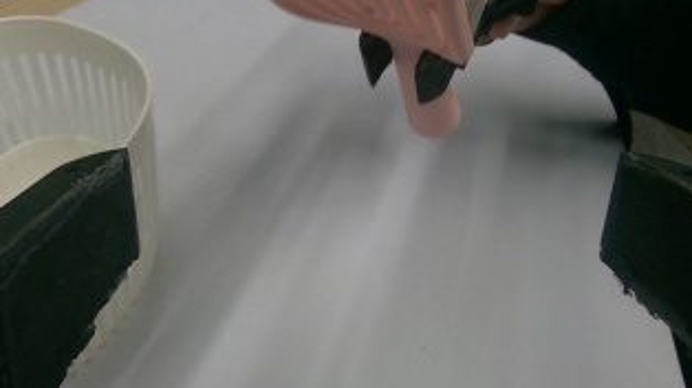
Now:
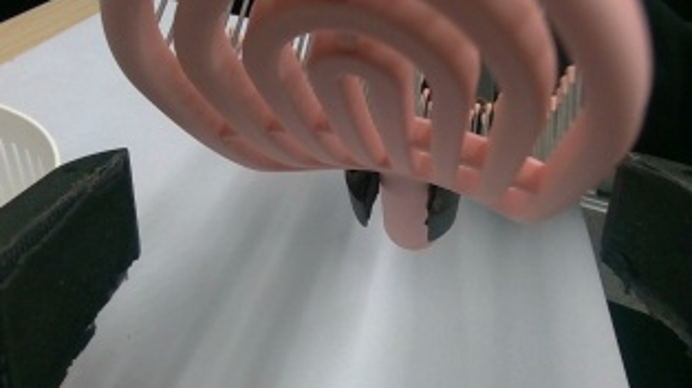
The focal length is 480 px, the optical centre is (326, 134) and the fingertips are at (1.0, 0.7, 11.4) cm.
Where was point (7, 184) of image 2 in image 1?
[89, 107]
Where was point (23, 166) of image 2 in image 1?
[107, 89]
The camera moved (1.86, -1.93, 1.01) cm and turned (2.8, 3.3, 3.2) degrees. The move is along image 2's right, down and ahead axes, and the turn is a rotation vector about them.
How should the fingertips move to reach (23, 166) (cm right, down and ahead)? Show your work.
Same point in image 1: (107, 89)
Lens distortion: small
With the camera's turn undone = (107, 89) rotated by (-2.8, -3.3, -3.2) degrees = (72, 125)
Parallax in x = 72 - 23 = 49 px
Pixels from centre = 72 - 326 = -254 px
Depth = (focal length * move right - pixels from centre * move ahead) / parallax = (480 * 1.86 - (-254) * 1.01) / 49 = (892.8 - (-256.54)) / 49 = 1149.34 / 49 = 23.5 cm
Right of the camera: about -15.0 cm
Down from the camera: about 1.6 cm
From the fingertips = (right, down, depth) - fingertips = (-15.0, 1.6, 23.5) - (1.0, 0.7, 11.4) = (-16.0, 0.9, 12.1) cm
Between the fingers? no
